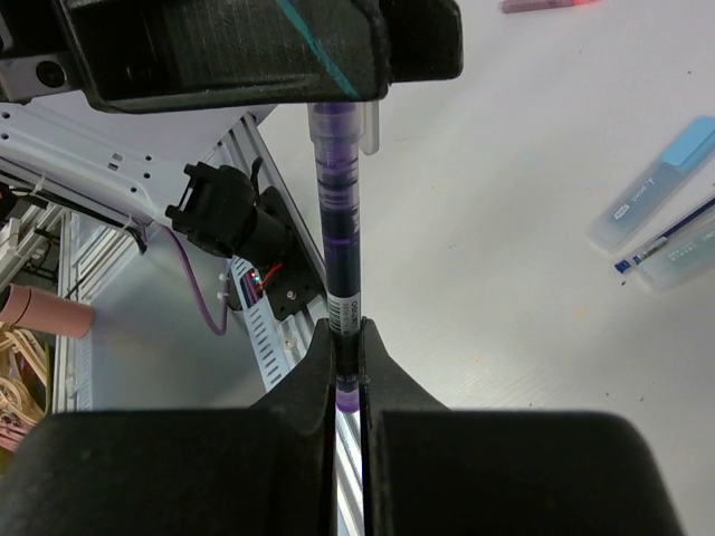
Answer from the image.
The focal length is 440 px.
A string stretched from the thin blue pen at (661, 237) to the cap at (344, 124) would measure 31.4 centimeters.
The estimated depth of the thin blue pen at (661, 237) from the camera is 31.1 centimeters.
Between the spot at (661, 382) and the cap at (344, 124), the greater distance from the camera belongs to the spot at (661, 382).
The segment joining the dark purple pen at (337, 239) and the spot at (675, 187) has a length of 32.6 centimeters.
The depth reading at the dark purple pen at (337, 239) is 10.9 centimeters.
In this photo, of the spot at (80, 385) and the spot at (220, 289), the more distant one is the spot at (80, 385).
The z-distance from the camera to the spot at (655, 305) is 30.2 centimeters.
